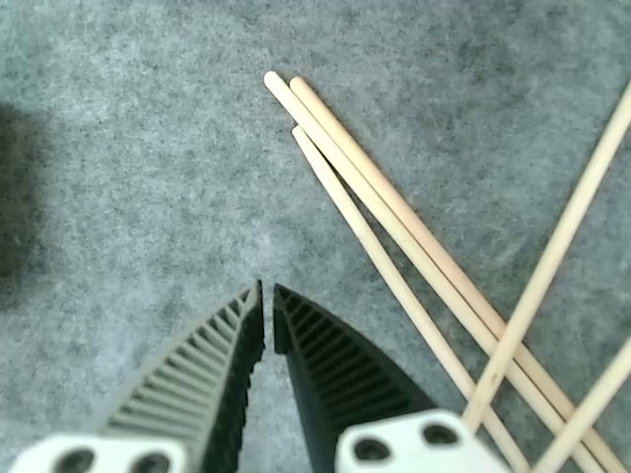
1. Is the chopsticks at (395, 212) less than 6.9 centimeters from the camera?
No.
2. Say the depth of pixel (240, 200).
It's about 15.8 centimeters away.
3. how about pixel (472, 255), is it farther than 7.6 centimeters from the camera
Yes.
